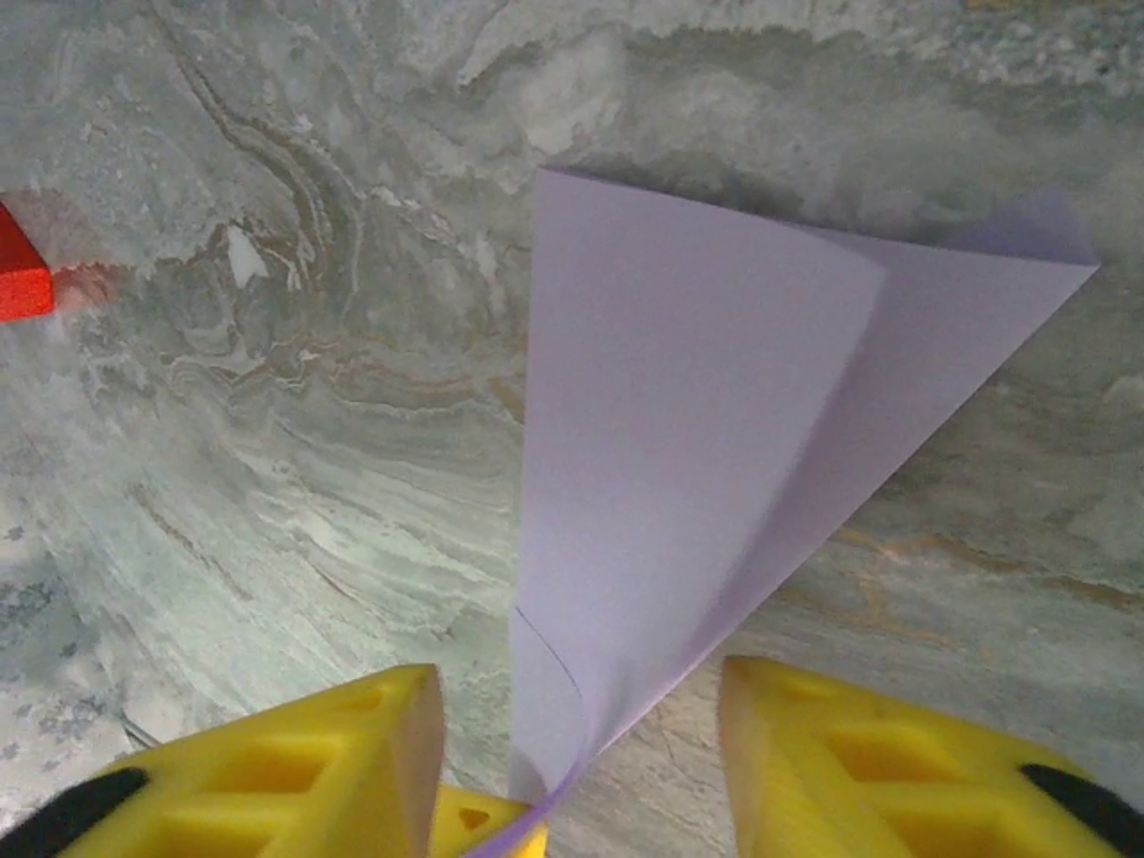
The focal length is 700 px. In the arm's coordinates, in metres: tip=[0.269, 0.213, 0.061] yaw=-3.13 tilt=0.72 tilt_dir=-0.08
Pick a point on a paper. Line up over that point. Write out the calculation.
Paper: at (737, 370)
Where the gripper would land: (742, 556)
Error right in the picture ≈ -0.004 m
Error up in the picture ≈ 0.034 m
Picture right, in the arm's axes = (cos(yaw), sin(yaw)) = (cos(-3.13), sin(-3.13)) = (-1.000, -0.012)
Picture up, in the arm's axes = (-sin(yaw), cos(yaw)) = (0.012, -1.000)
Move = error right × picture right + error up × picture up = -0.004 × (-1.000, -0.012) + 0.034 × (0.012, -1.000) = (0.004, -0.034) m
Goal = tip + move = (0.269, 0.213) + (0.004, -0.034) = (0.273, 0.179) m
Length of the move = √(0.004² + (-0.034)²) = 0.034 m
Lined up to begin with (within 0.02 m)? 0.034 ≥ 0.02, so no
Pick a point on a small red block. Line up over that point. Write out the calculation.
Small red block: at (25, 277)
Where the gripper would land: (742, 556)
Error right in the picture ≈ -0.368 m
Error up in the picture ≈ 0.018 m
Picture right, in the arm's axes = (cos(yaw), sin(yaw)) = (cos(-3.13), sin(-3.13)) = (-1.000, -0.012)
Picture up, in the arm's axes = (-sin(yaw), cos(yaw)) = (0.012, -1.000)
Move = error right × picture right + error up × picture up = -0.368 × (-1.000, -0.012) + 0.018 × (0.012, -1.000) = (0.368, -0.014) m
Goal = tip + move = (0.269, 0.213) + (0.368, -0.014) = (0.637, 0.199) m
Length of the move = √(0.368² + (-0.014)²) = 0.368 m
Lined up to begin with (within 0.02 m)? 0.368 ≥ 0.02, so no
